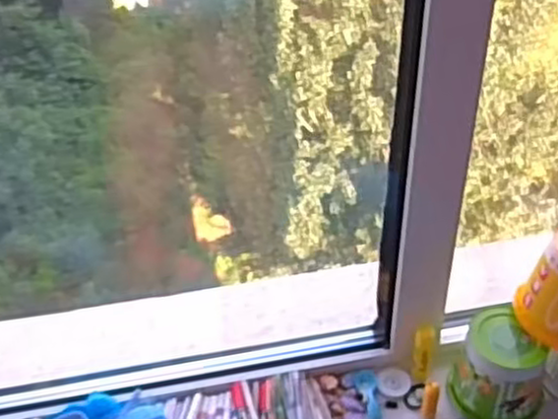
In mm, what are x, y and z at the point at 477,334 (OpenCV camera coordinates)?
(285, 178, 1035)

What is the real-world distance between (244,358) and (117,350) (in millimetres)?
210

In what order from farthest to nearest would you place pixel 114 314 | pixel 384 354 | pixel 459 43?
pixel 114 314 > pixel 384 354 > pixel 459 43

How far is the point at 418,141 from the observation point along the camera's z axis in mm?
893

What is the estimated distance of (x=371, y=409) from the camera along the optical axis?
109.0 centimetres

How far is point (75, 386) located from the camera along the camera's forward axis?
1.11 metres

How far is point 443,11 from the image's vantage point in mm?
780

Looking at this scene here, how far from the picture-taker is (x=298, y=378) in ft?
3.62

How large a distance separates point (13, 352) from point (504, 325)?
76.9 centimetres

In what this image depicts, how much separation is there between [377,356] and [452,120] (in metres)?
0.43

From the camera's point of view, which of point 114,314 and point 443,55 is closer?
point 443,55

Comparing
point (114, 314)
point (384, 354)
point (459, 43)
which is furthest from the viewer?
point (114, 314)

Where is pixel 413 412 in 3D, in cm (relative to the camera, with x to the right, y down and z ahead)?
(20.2, 30.2, 109.1)

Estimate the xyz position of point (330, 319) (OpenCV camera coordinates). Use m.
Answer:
(0.089, 0.187, 1.250)

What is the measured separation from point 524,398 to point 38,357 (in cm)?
74.8

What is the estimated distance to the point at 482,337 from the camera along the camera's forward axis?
103.2 centimetres

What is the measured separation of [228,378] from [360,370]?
0.658ft

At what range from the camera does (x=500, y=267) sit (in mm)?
1323

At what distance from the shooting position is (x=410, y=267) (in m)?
1.03

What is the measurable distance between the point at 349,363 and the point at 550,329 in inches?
11.98

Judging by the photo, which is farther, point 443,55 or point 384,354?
point 384,354

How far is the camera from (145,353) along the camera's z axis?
119.1 cm

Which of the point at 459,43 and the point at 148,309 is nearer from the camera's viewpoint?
the point at 459,43
